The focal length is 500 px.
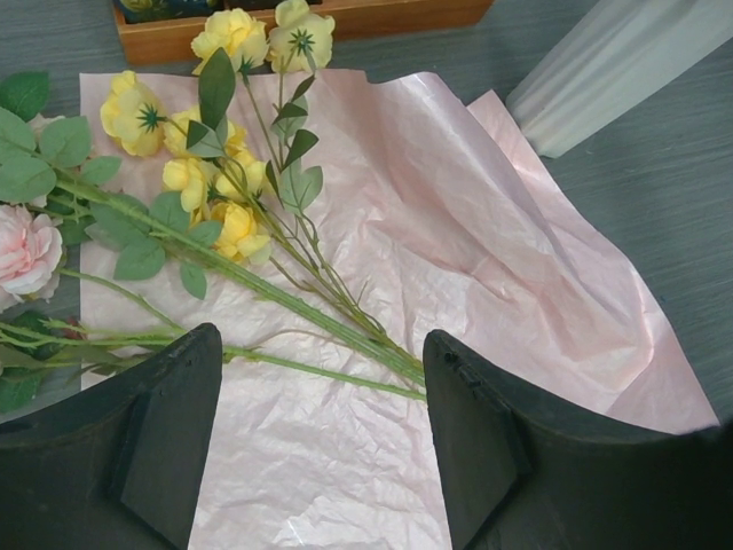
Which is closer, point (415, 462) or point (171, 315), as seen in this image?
point (171, 315)

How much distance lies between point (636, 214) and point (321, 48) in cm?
35.9

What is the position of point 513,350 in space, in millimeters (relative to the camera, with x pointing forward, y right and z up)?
(455, 131, -67)

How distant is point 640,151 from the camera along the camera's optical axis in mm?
546

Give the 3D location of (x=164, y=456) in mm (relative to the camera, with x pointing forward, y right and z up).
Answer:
(94, -40, -36)

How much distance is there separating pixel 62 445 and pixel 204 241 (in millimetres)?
336

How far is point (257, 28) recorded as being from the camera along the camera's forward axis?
1.209ft

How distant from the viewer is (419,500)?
16.20 inches

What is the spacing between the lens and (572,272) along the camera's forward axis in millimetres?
421

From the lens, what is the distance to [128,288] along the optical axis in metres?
0.383

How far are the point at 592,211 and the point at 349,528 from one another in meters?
0.380

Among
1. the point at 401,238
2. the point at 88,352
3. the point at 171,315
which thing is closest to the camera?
the point at 88,352

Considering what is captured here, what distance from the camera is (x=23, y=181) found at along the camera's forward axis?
31.6 centimetres

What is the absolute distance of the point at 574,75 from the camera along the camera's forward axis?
0.402 m

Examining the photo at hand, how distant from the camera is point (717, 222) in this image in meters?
0.556

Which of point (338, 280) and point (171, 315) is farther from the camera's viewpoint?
point (338, 280)

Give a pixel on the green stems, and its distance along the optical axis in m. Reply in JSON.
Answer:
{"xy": [324, 298], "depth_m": 0.417}

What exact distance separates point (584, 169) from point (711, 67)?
22.7 cm
